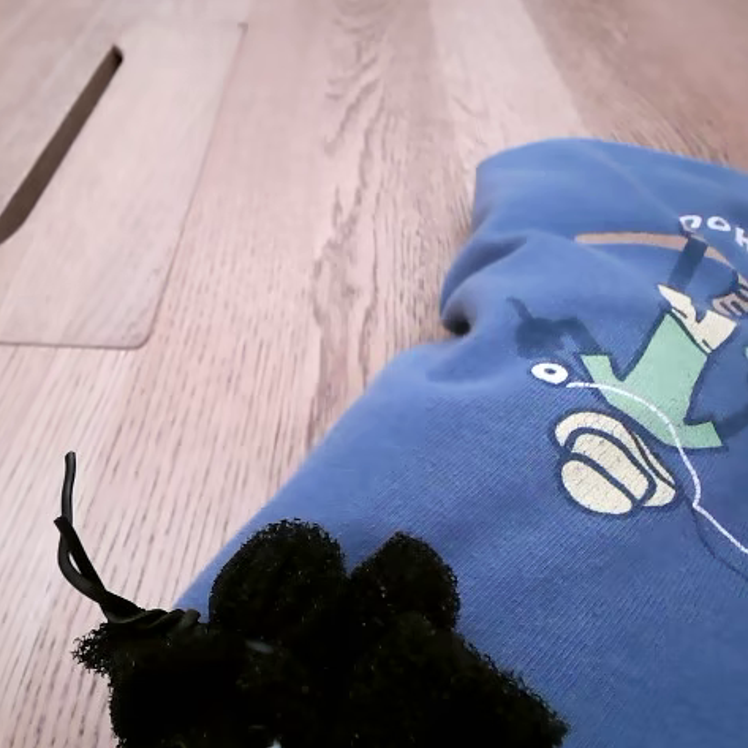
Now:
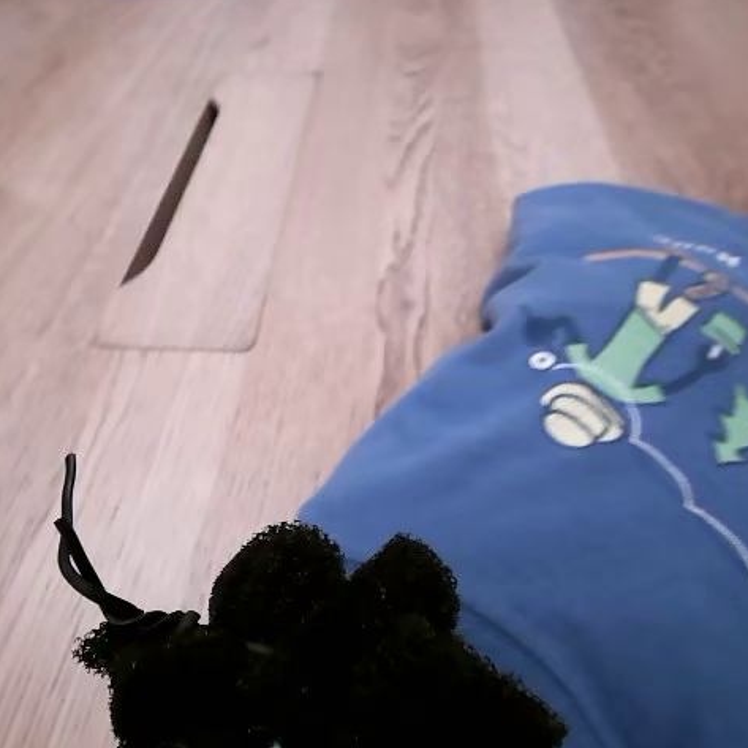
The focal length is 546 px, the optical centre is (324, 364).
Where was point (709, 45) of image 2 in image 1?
[674, 19]
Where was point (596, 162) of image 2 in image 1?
[566, 132]
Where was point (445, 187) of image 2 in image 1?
[394, 153]
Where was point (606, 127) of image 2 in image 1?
[574, 96]
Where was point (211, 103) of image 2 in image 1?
[114, 50]
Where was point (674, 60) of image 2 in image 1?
[640, 32]
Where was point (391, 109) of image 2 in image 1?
[331, 66]
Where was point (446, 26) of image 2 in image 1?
out of view
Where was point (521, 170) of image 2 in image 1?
[482, 137]
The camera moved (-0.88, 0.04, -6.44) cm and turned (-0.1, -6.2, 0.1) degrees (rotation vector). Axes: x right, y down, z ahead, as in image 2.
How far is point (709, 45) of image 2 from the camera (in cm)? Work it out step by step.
In image 1: (674, 19)
Lens distortion: small
Corrected for the turn = (674, 19) rotated by (0.1, 6.2, -0.1) degrees = (764, -11)
Shift in y = -11 − 45 = -56 px
Pixels from centre = -11 − 364 = -375 px
Depth = (focal length × move down − pixels from centre × move ahead) ÷ shift = (546 × 0.04 − (-375) × (-6.44)) ÷ (-56) = (21.84 − 2415) ÷ (-56) = -2393.16 ÷ (-56) = 42.7 cm
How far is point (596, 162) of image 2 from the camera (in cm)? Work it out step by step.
In image 1: (566, 132)
Lens distortion: small
Corrected for the turn = (566, 132) rotated by (0.1, 6.2, -0.1) degrees = (640, 117)
Shift in y = 117 − 162 = -45 px
Pixels from centre = 117 − 364 = -247 px
Depth = (focal length × move down − pixels from centre × move ahead) ÷ shift = (546 × 0.04 − (-247) × (-6.44)) ÷ (-45) = (21.84 − 1590.68) ÷ (-45) = -1568.84 ÷ (-45) = 34.9 cm
